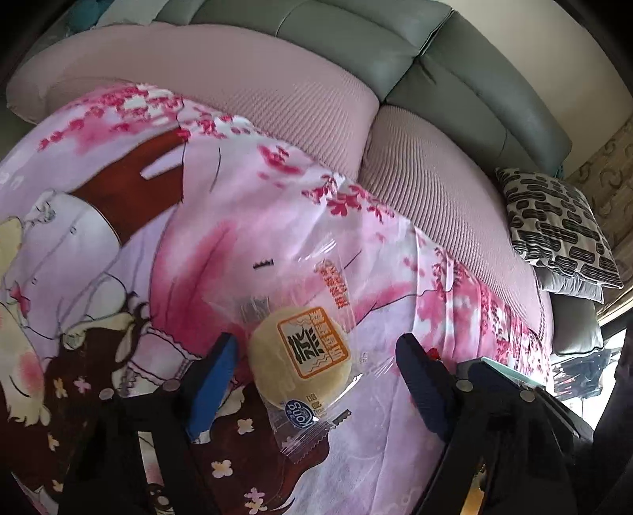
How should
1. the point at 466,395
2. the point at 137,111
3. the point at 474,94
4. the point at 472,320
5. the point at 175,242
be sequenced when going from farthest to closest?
the point at 474,94
the point at 472,320
the point at 137,111
the point at 175,242
the point at 466,395

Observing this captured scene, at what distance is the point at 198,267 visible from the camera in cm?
13.2

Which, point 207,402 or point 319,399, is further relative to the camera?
point 319,399

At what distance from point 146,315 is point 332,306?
10.3 centimetres

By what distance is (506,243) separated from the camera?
1.284 feet

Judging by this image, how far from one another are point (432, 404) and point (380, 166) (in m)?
0.35

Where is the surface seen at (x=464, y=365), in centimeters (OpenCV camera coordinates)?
(14.6, 9.0, 19.3)

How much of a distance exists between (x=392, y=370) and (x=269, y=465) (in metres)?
0.11

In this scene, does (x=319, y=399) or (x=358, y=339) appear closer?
(x=319, y=399)

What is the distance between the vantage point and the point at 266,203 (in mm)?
175

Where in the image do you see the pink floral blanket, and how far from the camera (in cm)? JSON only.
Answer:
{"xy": [277, 222], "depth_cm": 17.3}

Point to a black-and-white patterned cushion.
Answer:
(562,226)

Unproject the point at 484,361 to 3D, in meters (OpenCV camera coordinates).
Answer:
(0.161, 0.085, 0.179)

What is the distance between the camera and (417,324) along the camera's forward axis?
0.640 feet

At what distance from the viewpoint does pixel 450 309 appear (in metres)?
0.23

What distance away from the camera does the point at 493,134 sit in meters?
0.56

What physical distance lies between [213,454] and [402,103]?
87.8 centimetres

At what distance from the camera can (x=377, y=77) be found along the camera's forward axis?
55.7cm

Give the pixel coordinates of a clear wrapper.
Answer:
[301, 357]

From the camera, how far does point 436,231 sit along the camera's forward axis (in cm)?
30.2
